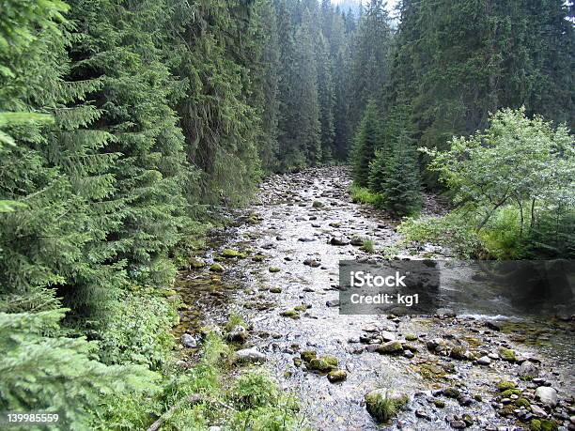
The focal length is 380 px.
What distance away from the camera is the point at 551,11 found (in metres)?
17.3

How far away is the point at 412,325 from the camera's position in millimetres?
7070

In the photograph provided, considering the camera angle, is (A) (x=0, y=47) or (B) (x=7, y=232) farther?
(B) (x=7, y=232)

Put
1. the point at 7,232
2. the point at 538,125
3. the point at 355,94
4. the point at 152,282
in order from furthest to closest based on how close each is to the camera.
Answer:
the point at 355,94 > the point at 538,125 > the point at 152,282 > the point at 7,232

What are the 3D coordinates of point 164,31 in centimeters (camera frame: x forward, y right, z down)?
(1000, -325, -489)

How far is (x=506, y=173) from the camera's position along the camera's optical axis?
884 centimetres

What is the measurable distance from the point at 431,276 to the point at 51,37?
29.3 ft

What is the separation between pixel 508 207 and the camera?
11.1 meters

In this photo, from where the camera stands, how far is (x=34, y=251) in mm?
3393

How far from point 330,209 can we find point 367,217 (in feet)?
7.44

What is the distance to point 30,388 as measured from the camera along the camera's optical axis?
146 cm

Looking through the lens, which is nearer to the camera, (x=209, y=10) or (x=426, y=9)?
(x=209, y=10)

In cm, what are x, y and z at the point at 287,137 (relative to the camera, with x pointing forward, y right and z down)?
(3575, 4, -740)

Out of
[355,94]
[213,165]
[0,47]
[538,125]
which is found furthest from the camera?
[355,94]

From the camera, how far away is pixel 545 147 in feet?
28.3

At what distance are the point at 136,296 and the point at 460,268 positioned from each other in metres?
7.86

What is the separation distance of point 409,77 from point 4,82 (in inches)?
1027

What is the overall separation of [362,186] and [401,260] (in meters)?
12.5

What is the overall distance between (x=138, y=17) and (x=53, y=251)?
561cm

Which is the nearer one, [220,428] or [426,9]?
[220,428]

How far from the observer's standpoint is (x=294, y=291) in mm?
8547

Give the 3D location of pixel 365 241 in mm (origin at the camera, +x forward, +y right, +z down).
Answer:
(11703, 2436, 817)

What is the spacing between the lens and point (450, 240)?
32.7 ft
